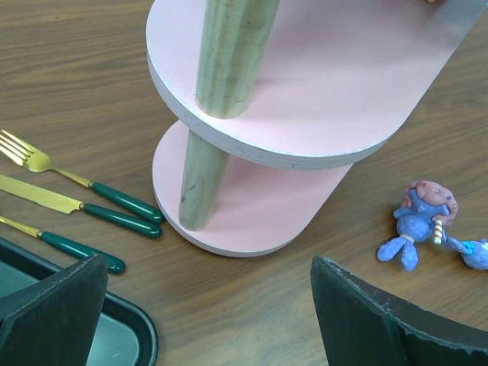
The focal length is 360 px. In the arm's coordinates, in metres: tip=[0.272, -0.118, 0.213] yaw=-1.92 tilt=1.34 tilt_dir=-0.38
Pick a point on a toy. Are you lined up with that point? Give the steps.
Toy: pixel (427, 203)
Where the gripper would land if lowered vertically: (187, 336)
Error right in the image ≈ 0.241 m
Error up in the image ≈ 0.127 m
Image right, in the arm's axes = (cos(yaw), sin(yaw)) = (cos(-1.92), sin(-1.92)) = (-0.342, -0.940)
Image up, in the arm's axes = (-sin(yaw), cos(yaw)) = (0.940, -0.342)
Move = error right · image right + error up · image up = 0.241 · (-0.342, -0.940) + 0.127 · (0.940, -0.342) = (0.037, -0.270) m
Target = tip + move = (0.272, -0.118) + (0.037, -0.270) = (0.309, -0.388) m
Distance to move = √(0.037² + (-0.270)²) = 0.273 m
Lined up (within 0.02 m)? 0.273 ≥ 0.02, so no
